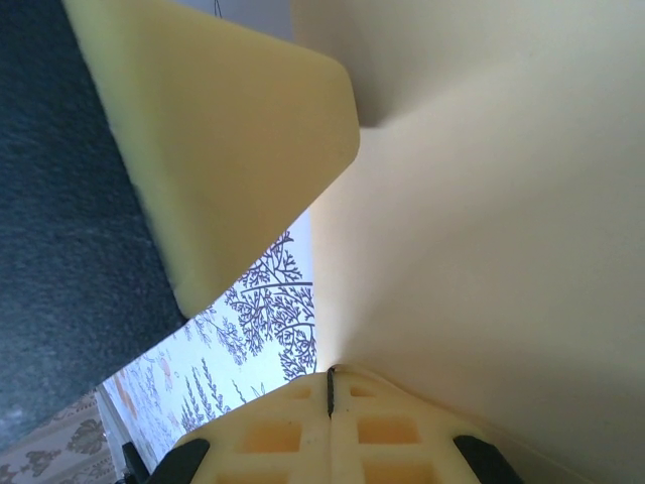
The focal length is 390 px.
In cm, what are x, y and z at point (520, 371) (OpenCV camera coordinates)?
(3.1, 2.0, 6.1)

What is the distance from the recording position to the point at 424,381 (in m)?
0.077

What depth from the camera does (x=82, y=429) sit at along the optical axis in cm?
62.7

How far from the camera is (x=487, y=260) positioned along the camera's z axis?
0.200 feet

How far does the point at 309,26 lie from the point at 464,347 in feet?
0.220

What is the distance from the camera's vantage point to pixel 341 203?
8.3cm

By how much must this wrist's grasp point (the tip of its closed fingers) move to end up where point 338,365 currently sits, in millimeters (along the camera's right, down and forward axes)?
(2, -5, 5)

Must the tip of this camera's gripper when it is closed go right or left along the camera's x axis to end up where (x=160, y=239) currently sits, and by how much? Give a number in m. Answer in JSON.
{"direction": "left", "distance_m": 0.018}

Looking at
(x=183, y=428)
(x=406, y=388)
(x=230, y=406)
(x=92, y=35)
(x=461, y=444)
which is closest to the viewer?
(x=92, y=35)

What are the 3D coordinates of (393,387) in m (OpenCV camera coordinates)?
(0.014, 0.030, 0.081)

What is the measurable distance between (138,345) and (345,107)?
0.044m

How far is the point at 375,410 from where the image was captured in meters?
0.071

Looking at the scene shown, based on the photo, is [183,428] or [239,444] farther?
[183,428]

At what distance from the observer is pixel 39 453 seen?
0.592 m

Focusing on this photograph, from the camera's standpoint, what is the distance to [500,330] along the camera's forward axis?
62 millimetres

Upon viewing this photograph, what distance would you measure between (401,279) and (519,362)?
2.4 cm

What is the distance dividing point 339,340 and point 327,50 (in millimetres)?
64

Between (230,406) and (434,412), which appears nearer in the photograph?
(434,412)

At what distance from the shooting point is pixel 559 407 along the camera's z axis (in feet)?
0.189

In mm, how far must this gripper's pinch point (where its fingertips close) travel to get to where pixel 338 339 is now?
12

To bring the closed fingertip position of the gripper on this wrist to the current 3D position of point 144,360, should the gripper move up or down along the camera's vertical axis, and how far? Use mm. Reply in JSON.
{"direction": "down", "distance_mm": 47}

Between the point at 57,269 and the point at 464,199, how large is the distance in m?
0.054

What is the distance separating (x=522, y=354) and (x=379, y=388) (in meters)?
0.031

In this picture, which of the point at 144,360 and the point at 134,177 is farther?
the point at 144,360

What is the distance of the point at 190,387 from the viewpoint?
0.666ft

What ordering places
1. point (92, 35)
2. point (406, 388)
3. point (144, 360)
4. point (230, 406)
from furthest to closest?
point (144, 360), point (230, 406), point (406, 388), point (92, 35)

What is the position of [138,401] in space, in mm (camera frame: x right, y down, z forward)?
(-161, 138, 337)
